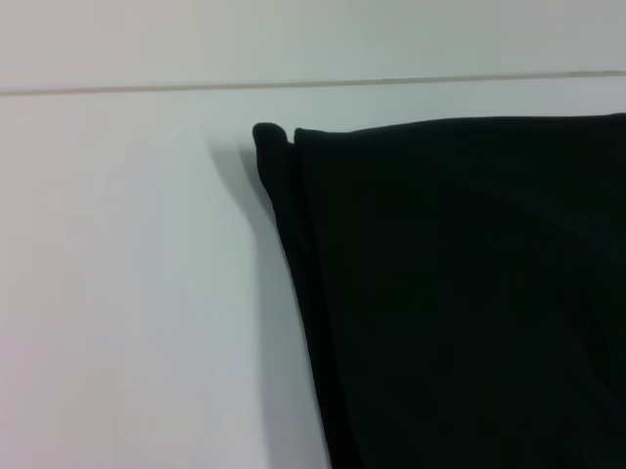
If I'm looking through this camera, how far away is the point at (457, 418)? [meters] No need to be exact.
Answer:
0.23
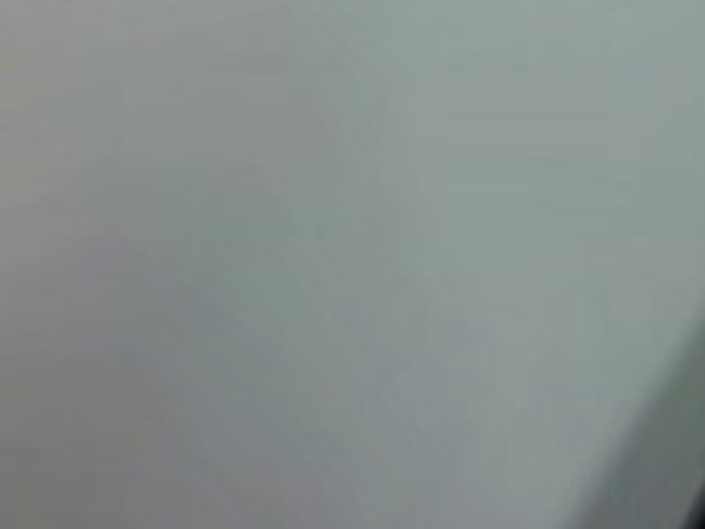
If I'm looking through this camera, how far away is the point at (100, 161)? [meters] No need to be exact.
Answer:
0.16
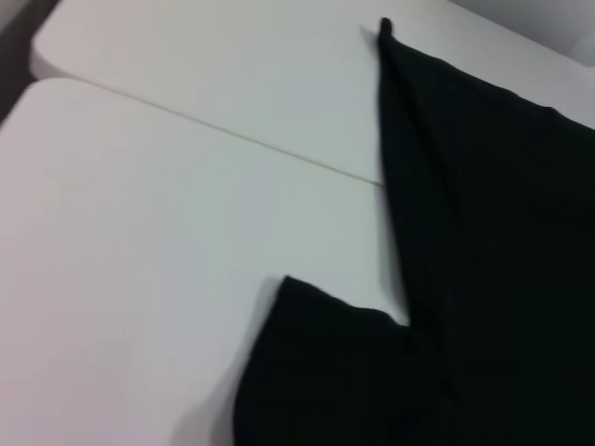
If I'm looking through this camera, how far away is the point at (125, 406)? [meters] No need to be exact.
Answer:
0.22
